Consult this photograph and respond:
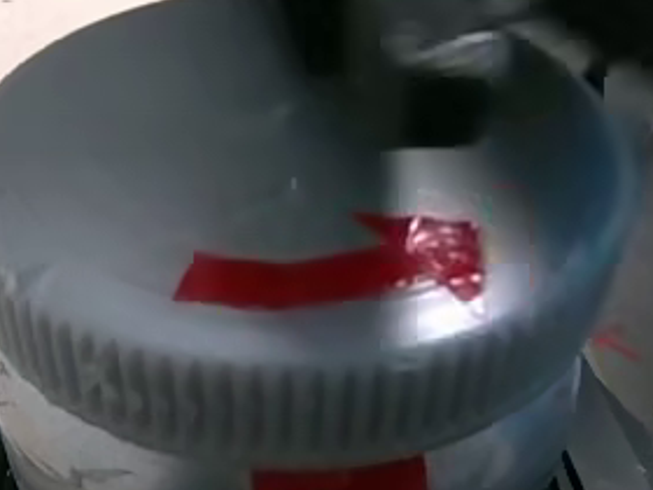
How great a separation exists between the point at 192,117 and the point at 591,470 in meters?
0.05

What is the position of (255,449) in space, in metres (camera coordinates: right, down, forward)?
(-0.005, 0.016, 0.071)

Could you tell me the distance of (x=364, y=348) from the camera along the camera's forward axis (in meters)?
0.07

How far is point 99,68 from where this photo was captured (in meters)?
0.09

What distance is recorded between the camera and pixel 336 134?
86 mm

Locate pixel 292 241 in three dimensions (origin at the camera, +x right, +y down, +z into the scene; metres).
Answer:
(-0.003, 0.000, 0.076)

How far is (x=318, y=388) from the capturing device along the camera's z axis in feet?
0.22

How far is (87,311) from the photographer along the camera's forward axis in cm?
6.9

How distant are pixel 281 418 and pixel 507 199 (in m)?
0.03

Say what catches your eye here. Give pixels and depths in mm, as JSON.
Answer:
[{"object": "cap", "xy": [92, 243], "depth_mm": 74}]

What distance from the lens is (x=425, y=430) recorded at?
0.240 feet

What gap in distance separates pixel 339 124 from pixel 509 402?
0.03 m

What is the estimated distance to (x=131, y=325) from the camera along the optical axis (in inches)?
2.68

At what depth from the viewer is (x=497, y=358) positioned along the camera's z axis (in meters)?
0.07
